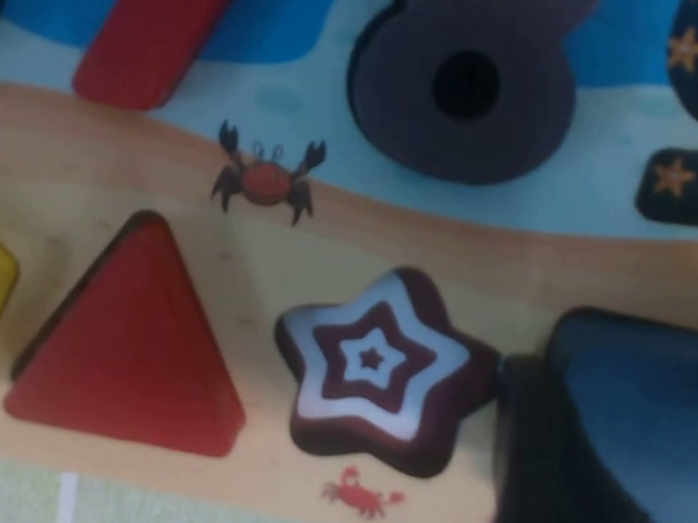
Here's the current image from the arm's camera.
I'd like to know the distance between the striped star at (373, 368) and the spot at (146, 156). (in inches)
It's about 1.9 inches.
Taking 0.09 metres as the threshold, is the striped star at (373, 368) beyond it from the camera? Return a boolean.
true
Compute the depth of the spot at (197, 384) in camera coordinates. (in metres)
Around 0.132 metres.
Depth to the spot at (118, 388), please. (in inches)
Around 5.3 inches.
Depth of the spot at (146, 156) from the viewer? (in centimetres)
12.5 centimetres from the camera.
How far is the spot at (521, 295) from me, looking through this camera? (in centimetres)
Around 12.7 centimetres.
